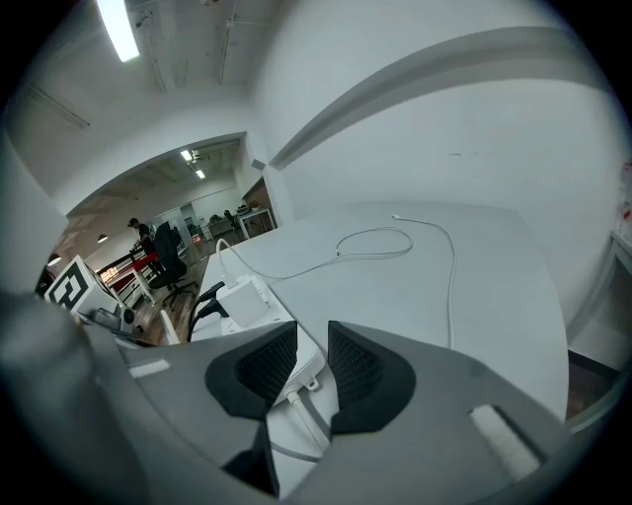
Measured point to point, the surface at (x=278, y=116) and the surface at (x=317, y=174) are 860 millimeters apart.
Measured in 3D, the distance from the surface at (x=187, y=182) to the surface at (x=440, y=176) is 6629 millimeters.
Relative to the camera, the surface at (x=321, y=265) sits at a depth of 334 millimeters.
